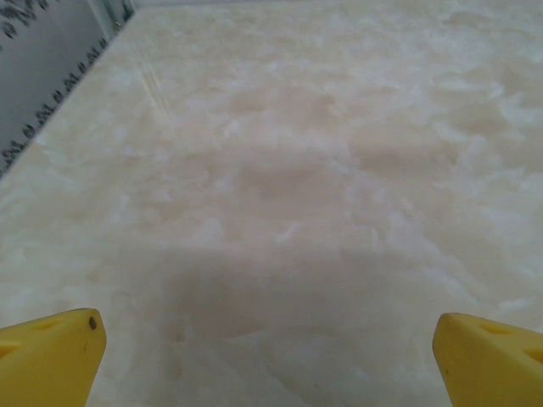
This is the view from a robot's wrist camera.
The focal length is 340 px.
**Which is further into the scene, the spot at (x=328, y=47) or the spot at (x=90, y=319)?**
the spot at (x=328, y=47)

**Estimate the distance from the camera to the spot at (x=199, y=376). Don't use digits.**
six inches

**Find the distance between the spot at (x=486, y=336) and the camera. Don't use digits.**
three inches

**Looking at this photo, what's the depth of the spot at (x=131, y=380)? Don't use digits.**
six inches

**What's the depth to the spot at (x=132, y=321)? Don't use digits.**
seven inches

